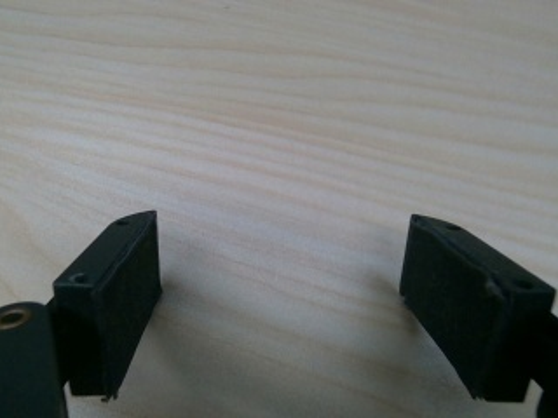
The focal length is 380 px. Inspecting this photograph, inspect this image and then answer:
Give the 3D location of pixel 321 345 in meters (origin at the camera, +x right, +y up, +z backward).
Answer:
(0.011, -0.036, -0.100)

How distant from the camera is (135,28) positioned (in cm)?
16.0

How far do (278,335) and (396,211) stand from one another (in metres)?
0.055

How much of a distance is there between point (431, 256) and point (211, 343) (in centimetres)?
5.7

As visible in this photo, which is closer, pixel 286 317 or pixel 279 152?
pixel 286 317

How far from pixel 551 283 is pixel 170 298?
11.0 cm

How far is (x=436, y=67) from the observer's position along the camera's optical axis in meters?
0.163

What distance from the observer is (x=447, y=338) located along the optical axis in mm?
79

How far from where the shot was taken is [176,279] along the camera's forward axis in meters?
0.105

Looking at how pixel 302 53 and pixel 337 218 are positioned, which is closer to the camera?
pixel 337 218

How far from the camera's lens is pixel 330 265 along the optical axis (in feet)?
0.369

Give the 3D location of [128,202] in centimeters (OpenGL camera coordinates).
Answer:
(-4.8, 0.2, -11.6)

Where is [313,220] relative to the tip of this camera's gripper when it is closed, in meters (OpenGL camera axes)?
(0.012, 0.003, -0.007)

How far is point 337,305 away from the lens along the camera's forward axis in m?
0.106

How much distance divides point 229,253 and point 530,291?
0.072 meters

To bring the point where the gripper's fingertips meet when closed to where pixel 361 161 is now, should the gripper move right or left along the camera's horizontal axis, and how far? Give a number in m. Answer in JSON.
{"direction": "right", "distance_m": 0.030}

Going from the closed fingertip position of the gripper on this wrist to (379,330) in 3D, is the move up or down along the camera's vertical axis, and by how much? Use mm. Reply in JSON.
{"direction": "down", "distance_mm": 26}

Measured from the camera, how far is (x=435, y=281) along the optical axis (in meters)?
0.083

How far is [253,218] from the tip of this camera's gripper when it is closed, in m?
0.009

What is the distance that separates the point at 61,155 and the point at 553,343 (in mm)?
137

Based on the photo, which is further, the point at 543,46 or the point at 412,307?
the point at 543,46

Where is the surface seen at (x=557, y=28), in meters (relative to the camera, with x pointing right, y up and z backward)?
(0.125, 0.082, -0.183)

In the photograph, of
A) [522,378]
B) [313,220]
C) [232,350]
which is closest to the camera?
[522,378]

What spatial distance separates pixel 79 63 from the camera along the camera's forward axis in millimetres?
146

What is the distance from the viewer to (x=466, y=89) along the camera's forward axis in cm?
15.8

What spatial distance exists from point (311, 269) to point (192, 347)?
0.039 m

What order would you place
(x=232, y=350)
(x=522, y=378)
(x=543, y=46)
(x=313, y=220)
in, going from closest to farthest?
(x=522, y=378), (x=232, y=350), (x=313, y=220), (x=543, y=46)
